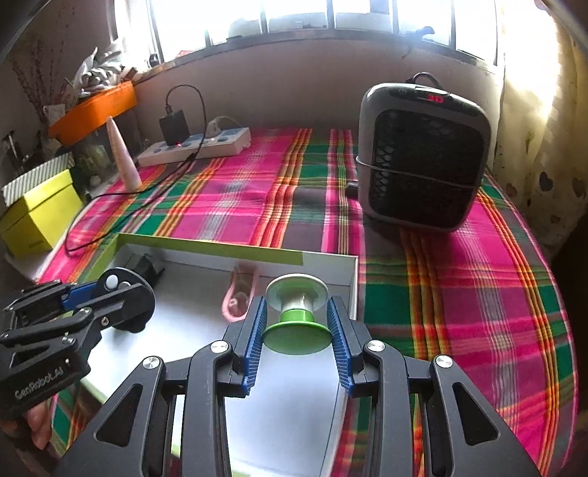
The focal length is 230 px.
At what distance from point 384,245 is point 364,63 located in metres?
0.401

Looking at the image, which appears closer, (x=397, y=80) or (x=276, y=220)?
(x=276, y=220)

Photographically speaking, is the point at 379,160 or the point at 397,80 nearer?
the point at 379,160

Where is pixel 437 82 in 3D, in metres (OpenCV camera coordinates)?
(0.136, -0.149, 0.150)

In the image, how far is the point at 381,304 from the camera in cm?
16.0

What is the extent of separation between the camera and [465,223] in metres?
0.212

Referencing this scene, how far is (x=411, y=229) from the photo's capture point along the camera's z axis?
206 mm

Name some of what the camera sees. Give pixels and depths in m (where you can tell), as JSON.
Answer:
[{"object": "orange tray", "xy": [92, 107]}, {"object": "yellow box", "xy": [37, 214]}, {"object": "grey heater", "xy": [424, 154], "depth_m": 0.151}, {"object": "plaid tablecloth", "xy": [465, 293], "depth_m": 0.153}]

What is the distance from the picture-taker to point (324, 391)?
4.69 inches

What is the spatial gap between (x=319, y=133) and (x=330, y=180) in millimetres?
183

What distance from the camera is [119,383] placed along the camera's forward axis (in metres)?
0.118

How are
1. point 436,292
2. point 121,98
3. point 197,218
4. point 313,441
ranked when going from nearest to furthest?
point 313,441 → point 436,292 → point 197,218 → point 121,98

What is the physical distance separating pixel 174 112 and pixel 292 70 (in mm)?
255

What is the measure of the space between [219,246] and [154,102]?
55.4cm

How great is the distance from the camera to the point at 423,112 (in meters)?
0.132

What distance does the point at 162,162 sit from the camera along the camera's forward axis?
0.400m

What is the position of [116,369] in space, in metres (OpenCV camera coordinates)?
(-0.150, 0.109, 0.127)

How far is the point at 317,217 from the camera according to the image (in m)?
0.234
